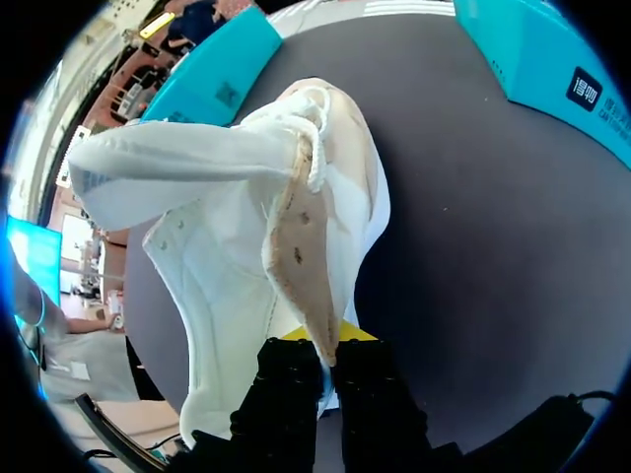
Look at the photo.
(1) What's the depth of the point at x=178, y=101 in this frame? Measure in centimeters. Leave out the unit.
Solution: 21.8
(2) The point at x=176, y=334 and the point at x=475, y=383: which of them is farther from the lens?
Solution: point at x=176, y=334
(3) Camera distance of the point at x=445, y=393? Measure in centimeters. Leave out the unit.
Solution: 11.6
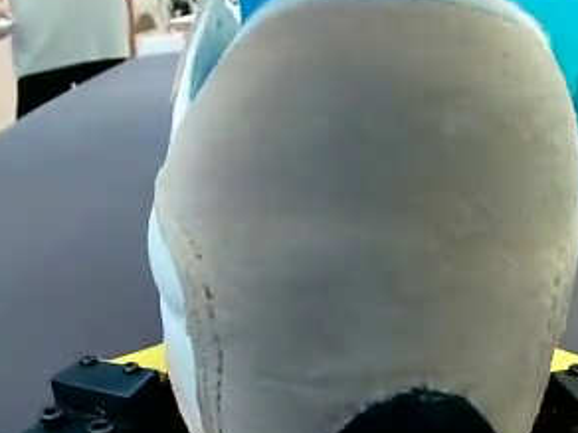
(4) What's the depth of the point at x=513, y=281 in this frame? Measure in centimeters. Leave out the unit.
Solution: 5.0
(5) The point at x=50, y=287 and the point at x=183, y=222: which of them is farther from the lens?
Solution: point at x=50, y=287
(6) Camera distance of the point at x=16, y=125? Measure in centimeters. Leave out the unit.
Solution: 46.2
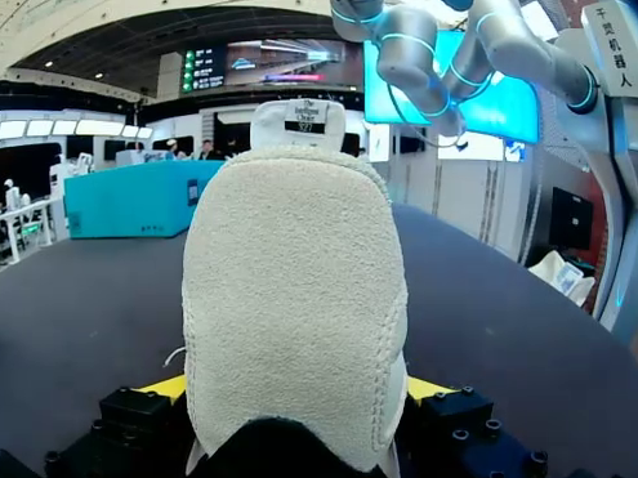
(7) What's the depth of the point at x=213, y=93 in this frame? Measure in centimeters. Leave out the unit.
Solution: 517.4
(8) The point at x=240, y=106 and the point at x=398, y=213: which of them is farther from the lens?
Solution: point at x=240, y=106
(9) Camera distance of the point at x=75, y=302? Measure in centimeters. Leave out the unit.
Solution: 19.5
